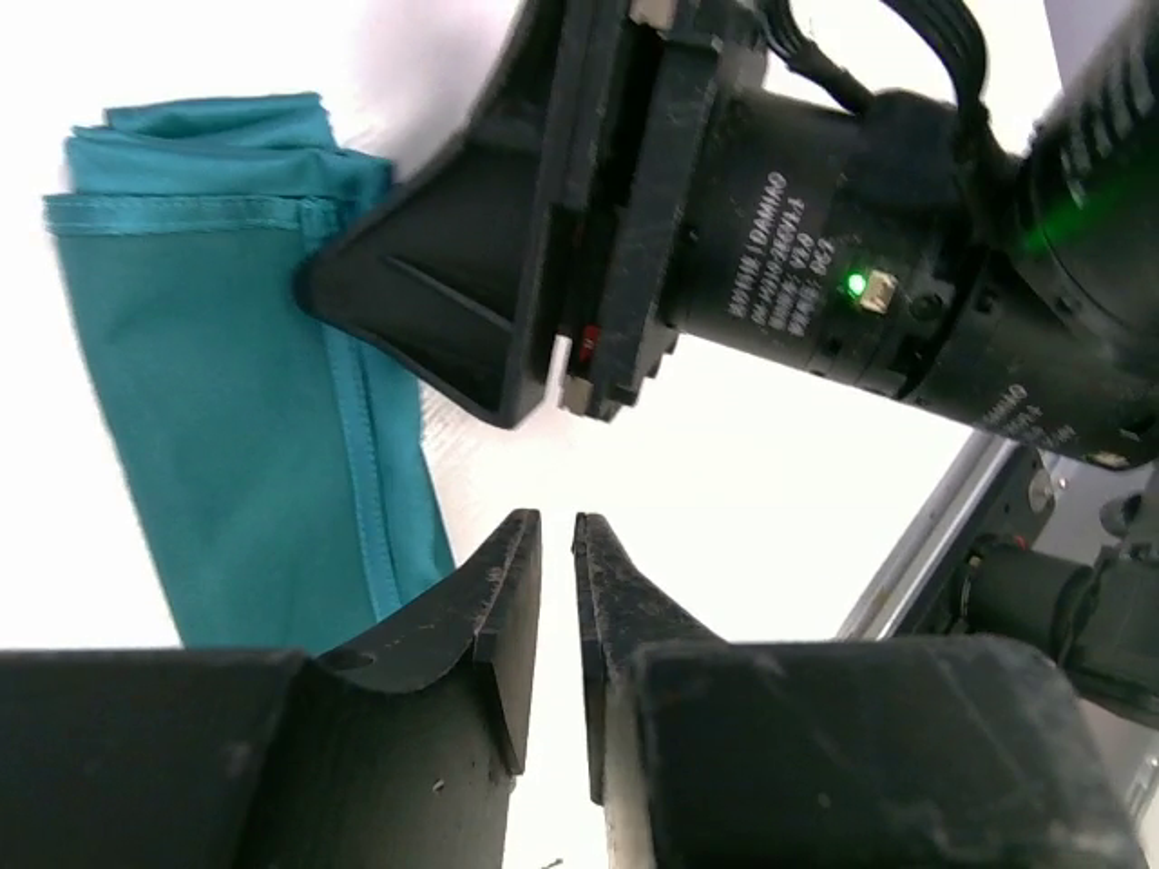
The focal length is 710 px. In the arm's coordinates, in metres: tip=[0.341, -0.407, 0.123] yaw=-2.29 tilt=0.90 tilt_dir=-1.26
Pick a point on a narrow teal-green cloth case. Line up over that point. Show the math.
Narrow teal-green cloth case: pixel (267, 429)
Spot straight below the gripper: (406, 459)
Error right in the image: about -0.041 m
Error up in the image: about 0.013 m
Image right, in the arm's axes = (cos(yaw), sin(yaw)) = (cos(-2.29), sin(-2.29)) = (-0.659, -0.752)
Image up, in the arm's axes = (-sin(yaw), cos(yaw)) = (0.752, -0.659)
Move = error right * image right + error up * image up = -0.041 * (-0.659, -0.752) + 0.013 * (0.752, -0.659) = (0.037, 0.022) m
Target = tip + move = (0.341, -0.407) + (0.037, 0.022) = (0.378, -0.385) m
Distance to move = sqrt(0.037^2 + 0.022^2) = 0.043 m
Already lined up (within 0.02 m)? 0.043 >= 0.02, so no
